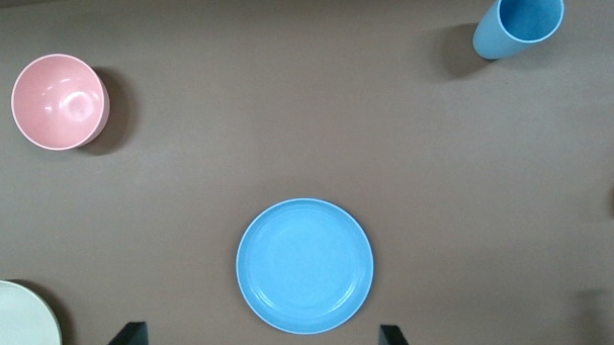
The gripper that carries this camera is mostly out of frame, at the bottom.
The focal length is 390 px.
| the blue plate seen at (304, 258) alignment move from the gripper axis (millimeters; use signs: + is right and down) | [33, 88] |
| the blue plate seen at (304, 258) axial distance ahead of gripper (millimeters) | 413 |
